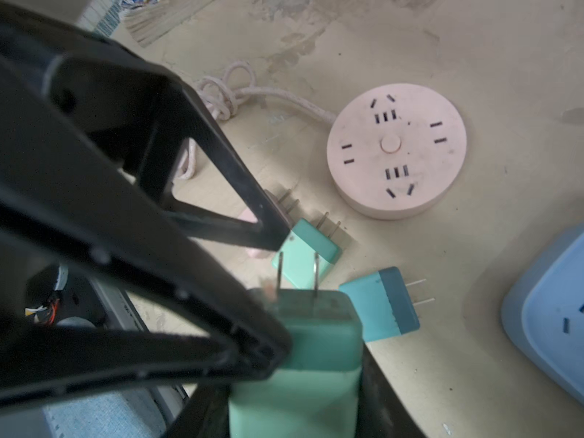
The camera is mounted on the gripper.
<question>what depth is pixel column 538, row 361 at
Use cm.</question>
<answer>14.5 cm</answer>
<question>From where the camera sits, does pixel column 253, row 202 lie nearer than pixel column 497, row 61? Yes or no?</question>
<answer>yes</answer>
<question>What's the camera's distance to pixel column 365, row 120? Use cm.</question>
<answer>20.1 cm</answer>
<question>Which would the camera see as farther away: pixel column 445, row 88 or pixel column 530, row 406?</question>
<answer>pixel column 445, row 88</answer>
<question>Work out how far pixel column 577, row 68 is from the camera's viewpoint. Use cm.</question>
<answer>18.8 cm</answer>
